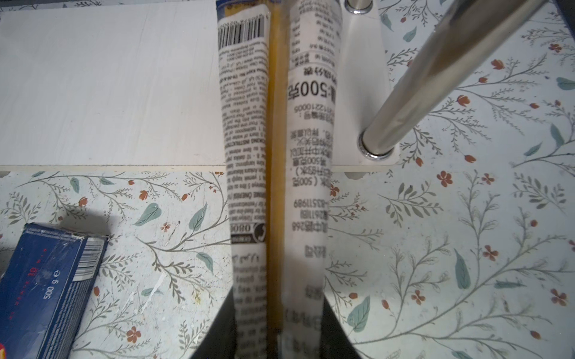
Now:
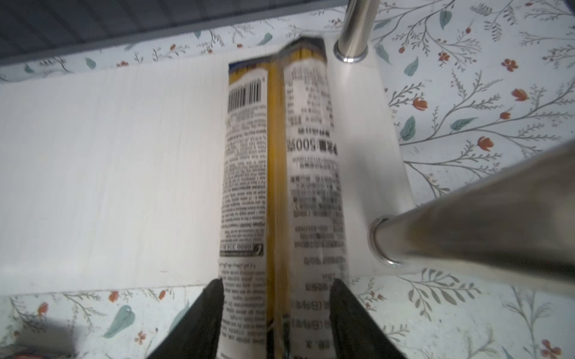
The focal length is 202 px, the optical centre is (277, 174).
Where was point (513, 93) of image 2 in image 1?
[492, 63]
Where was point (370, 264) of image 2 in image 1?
[357, 158]
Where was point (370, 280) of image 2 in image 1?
[356, 196]
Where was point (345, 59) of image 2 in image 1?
[352, 11]
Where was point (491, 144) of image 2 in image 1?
[468, 101]
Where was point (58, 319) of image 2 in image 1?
[96, 210]
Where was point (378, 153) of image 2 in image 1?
[372, 82]
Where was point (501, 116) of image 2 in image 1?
[480, 80]
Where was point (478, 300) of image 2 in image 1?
[440, 215]
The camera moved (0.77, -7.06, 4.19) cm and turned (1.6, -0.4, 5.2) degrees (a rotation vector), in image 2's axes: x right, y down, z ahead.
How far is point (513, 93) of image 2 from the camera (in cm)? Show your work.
Match in image 1: (492, 63)
Lens distortion: small
Without the rotation = (492, 63) rotated by (-1.6, 0.4, -5.2) degrees = (481, 51)
Disparity in y = 51 - 93 = -42 px
Pixels from centre = 51 - 174 = -123 px
Depth = (focal length · move down - pixels from centre · move ahead) / disparity = (202 · (-7.06) - (-123) · 4.19) / (-42) = (-1426.12 - (-515.37)) / (-42) = -910.75 / (-42) = 21.7 cm
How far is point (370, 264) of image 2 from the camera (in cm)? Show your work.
Match in image 1: (357, 158)
Lens distortion: small
Without the rotation = (357, 158) rotated by (-1.6, 0.4, -5.2) degrees = (357, 156)
Disparity in y = 156 - 264 = -108 px
Pixels from centre = 156 - 174 = -18 px
Depth = (focal length · move down - pixels from centre · move ahead) / disparity = (202 · (-7.06) - (-18) · 4.19) / (-108) = (-1426.12 - (-75.42)) / (-108) = -1350.7 / (-108) = 12.5 cm
